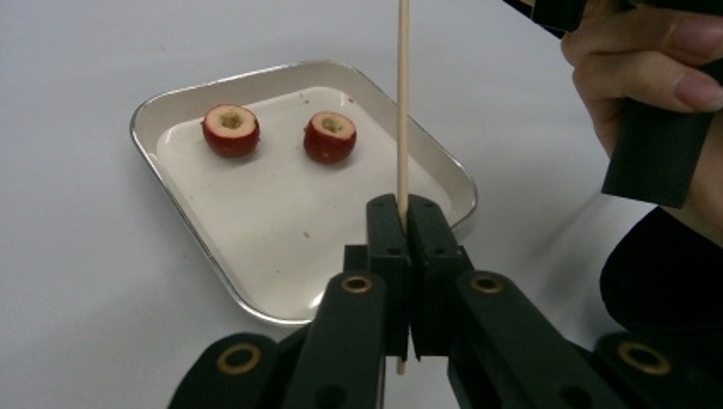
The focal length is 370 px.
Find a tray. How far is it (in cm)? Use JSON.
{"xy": [270, 207], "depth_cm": 19.3}
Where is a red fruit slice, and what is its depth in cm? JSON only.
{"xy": [232, 132], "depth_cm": 19.3}
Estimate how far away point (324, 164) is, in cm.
22.0
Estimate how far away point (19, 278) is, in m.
0.145
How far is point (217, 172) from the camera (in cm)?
19.7
